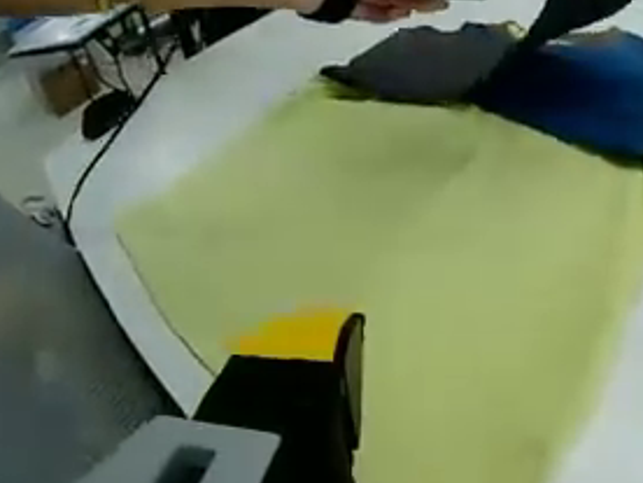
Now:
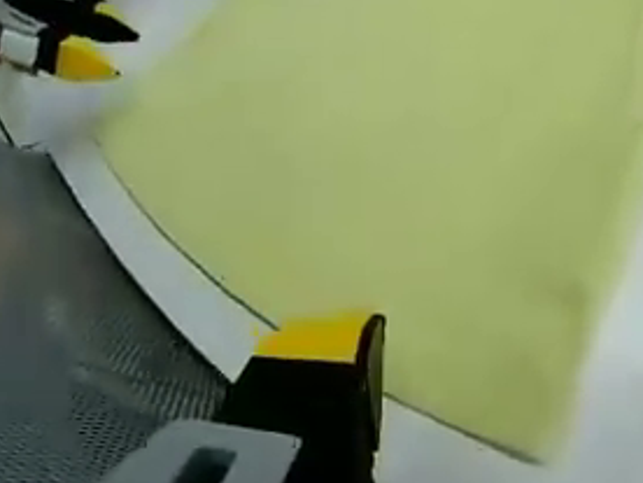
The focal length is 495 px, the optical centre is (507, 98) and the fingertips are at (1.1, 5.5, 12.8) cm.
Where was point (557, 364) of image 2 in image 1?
out of view
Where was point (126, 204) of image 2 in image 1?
[142, 297]
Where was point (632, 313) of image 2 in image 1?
[588, 464]
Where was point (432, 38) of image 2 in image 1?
[437, 213]
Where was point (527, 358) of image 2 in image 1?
out of view
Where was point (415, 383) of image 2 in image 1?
out of view
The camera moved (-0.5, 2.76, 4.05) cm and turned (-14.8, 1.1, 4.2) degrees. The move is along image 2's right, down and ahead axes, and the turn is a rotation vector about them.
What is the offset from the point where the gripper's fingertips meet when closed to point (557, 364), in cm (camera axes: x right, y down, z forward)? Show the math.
Same point in image 1: out of view, so can't triangulate
Depth ≈ 13.5 cm
Right of the camera ≈ 1.5 cm
Down from the camera ≈ 8.1 cm
Offset = (right, down, depth) - fingertips = (1.5, 8.1, 13.5) - (1.1, 5.5, 12.8) = (0.4, 2.6, 0.7) cm
If I closed now, would that point be between the fingertips? no
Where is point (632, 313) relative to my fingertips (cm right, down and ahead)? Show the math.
Same point in image 1: (588, 464)
Lens distortion: too large to triangulate
Depth ≈ 14.3 cm
Right of the camera ≈ 4.0 cm
Down from the camera ≈ 6.8 cm
Offset = (right, down, depth) - fingertips = (4.0, 6.8, 14.3) - (1.1, 5.5, 12.8) = (2.9, 1.3, 1.5) cm
If I closed now, would that point be between the fingertips? no
